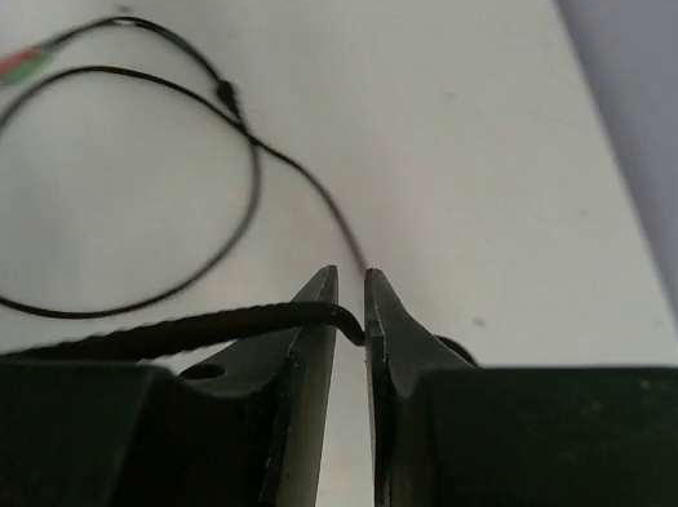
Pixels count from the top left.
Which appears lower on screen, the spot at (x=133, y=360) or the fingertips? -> the spot at (x=133, y=360)
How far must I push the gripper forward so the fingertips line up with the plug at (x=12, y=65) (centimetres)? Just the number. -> 22.1
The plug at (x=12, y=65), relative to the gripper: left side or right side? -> left
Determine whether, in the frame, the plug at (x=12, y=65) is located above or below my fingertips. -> above
